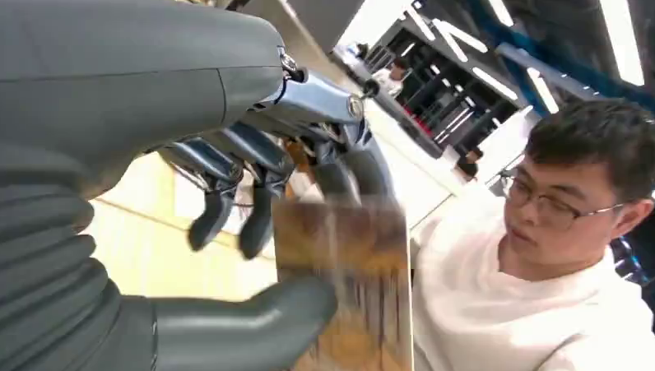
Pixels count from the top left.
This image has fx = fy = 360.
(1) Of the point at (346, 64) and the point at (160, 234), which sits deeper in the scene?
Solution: The point at (346, 64) is deeper.
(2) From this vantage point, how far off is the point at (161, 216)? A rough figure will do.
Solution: Around 41 cm.
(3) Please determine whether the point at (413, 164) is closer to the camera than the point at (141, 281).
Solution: No
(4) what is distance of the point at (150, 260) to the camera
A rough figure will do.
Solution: It's 36 cm away.
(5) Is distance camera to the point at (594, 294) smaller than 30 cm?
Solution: No
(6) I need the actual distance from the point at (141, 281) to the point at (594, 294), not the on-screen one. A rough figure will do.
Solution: Close to 57 cm.
